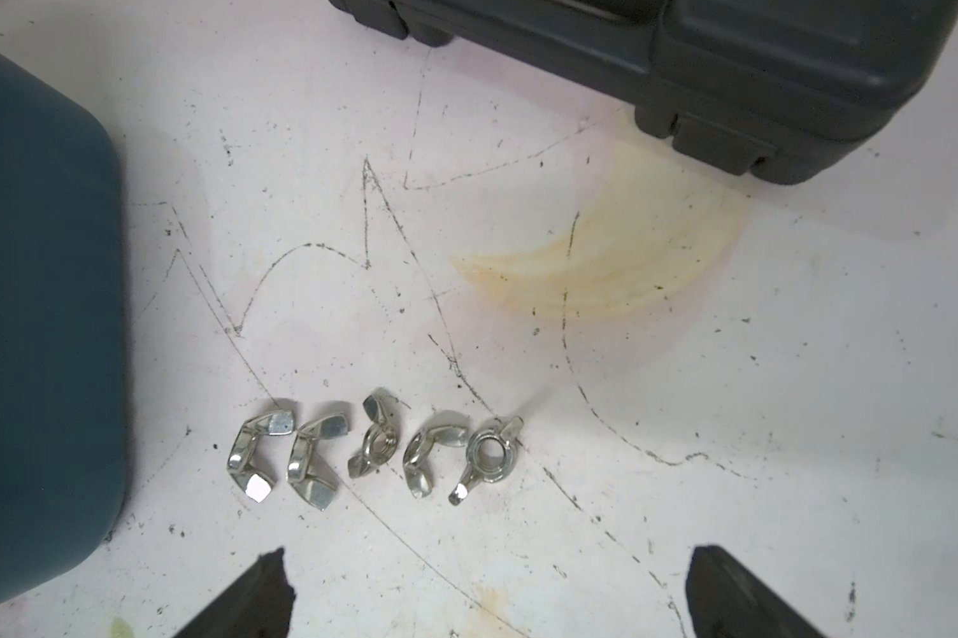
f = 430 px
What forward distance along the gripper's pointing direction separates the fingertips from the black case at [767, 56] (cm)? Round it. 7 cm
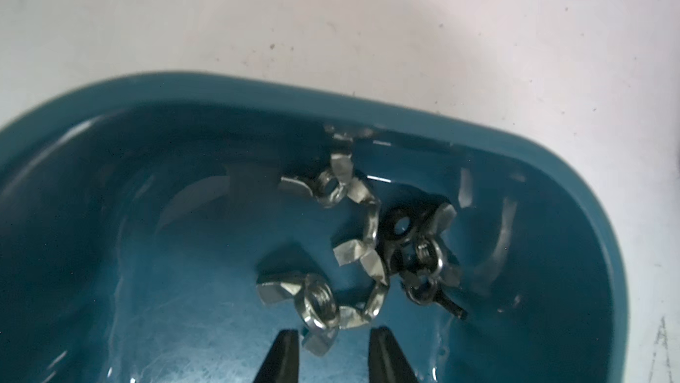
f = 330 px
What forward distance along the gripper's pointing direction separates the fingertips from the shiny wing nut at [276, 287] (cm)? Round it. 3 cm
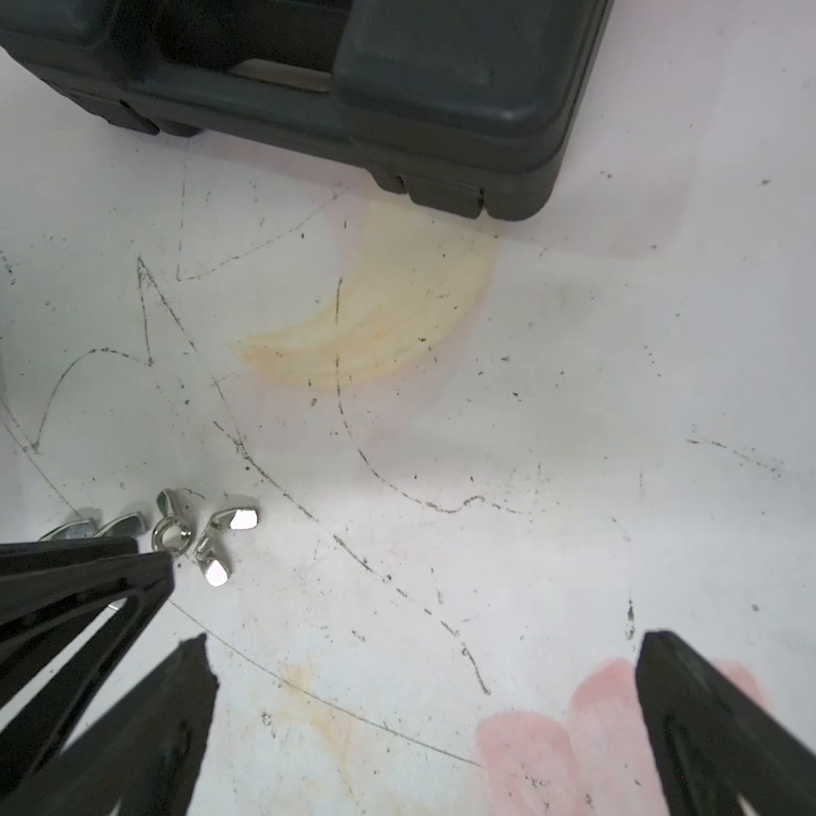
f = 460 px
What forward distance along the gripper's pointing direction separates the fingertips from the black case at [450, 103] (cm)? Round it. 9 cm
